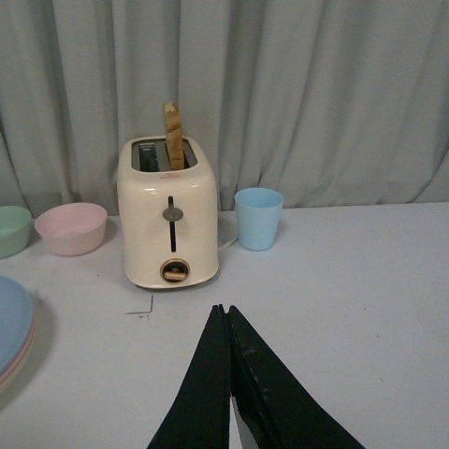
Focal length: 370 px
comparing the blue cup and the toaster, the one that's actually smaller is the blue cup.
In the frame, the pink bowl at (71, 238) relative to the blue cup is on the left.
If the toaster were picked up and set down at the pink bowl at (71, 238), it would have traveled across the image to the left.
